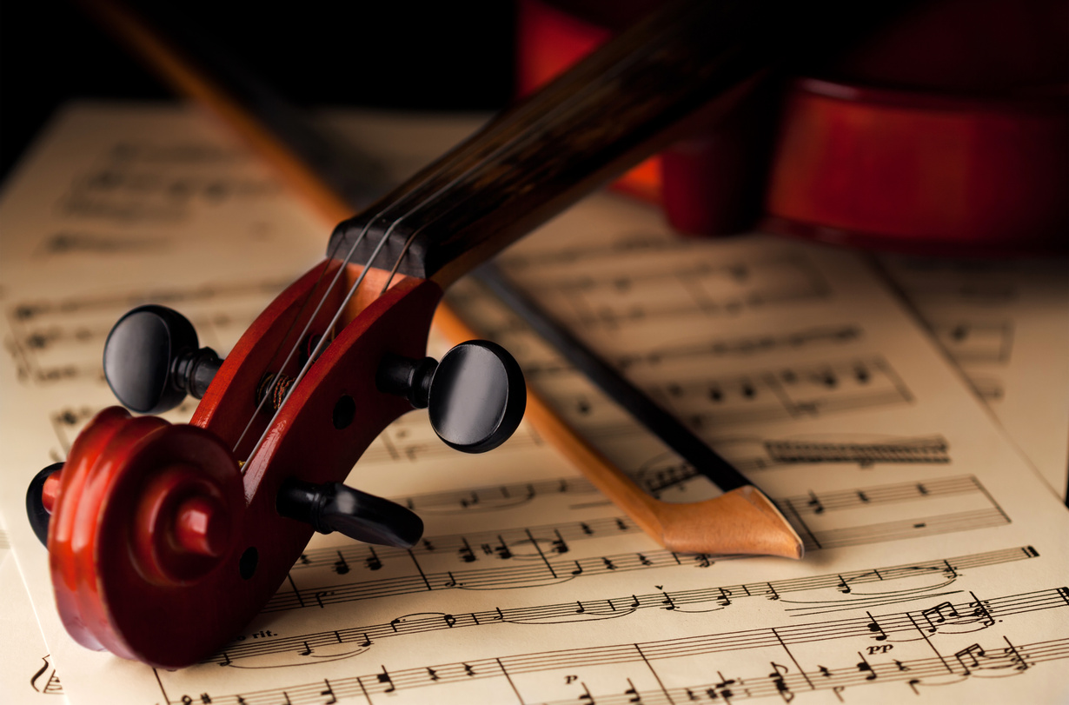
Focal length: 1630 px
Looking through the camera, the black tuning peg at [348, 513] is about 34.6cm away.
